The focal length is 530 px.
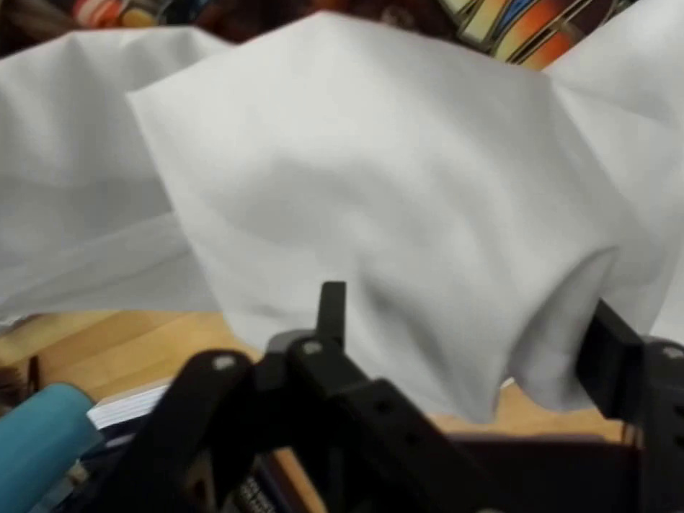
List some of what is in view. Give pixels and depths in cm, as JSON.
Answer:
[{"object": "white cloth", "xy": [362, 176], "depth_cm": 13.7}, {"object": "teal cylinder", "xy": [9, 451], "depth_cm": 42.0}]

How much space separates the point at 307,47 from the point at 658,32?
0.433ft

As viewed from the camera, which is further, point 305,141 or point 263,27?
point 263,27

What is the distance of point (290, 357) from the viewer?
0.115 metres

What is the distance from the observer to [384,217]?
5.48 inches

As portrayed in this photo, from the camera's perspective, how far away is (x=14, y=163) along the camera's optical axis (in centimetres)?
16.7

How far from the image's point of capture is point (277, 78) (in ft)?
0.481

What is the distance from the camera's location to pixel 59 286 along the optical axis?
0.617 feet

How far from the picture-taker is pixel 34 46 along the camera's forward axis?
0.554ft

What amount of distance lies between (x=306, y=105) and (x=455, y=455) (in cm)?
9.9

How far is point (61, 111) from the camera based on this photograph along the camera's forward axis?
6.59 inches

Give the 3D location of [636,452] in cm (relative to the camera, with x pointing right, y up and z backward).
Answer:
(4.9, -3.3, -8.7)

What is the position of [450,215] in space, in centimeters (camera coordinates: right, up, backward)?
(2.6, 1.0, -12.8)

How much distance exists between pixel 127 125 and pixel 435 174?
0.362 ft

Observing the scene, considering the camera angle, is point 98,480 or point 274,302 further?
point 98,480

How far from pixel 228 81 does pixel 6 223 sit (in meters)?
0.086

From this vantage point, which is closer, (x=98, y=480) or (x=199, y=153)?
(x=199, y=153)

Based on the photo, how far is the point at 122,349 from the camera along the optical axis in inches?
17.52
